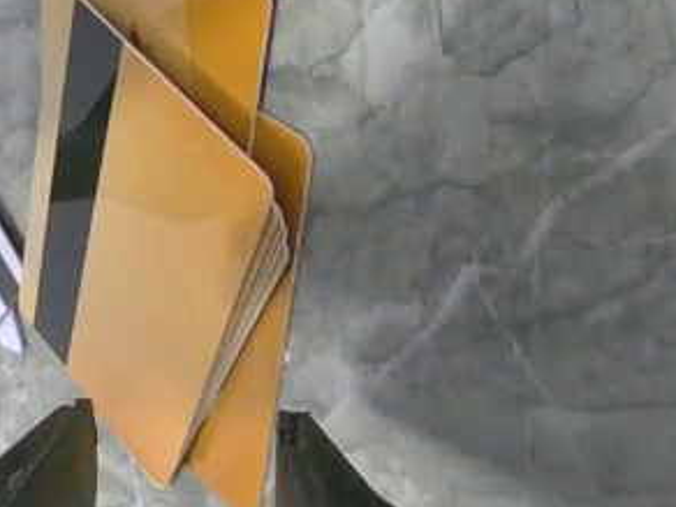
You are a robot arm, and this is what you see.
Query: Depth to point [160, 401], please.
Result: 0.190 metres
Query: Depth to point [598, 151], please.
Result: 0.112 metres
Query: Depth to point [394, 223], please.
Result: 0.136 metres
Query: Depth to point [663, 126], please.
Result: 0.106 metres
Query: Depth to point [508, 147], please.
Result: 0.119 metres
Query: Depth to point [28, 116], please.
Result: 0.194 metres
